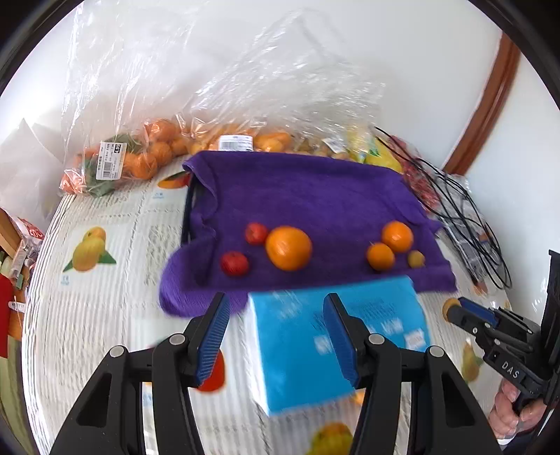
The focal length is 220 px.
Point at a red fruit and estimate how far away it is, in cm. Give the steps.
Position in the image: (234, 264)
Edge pixels: (220, 263), (249, 263)
Size in pixels = 249 - 220 = 29 px
Actual size: about 2.7 cm
Depth = focal length * actual size / size in pixels = 220 * 2.7 / 29 = 20.5 cm
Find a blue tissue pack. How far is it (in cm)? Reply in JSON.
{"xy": [294, 370], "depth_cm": 11.9}
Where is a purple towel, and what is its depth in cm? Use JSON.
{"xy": [343, 203], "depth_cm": 30.7}
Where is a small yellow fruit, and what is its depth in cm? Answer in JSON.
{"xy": [417, 259], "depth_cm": 24.7}
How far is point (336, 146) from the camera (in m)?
0.32
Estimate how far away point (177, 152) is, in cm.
30.6
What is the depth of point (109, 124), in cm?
16.1
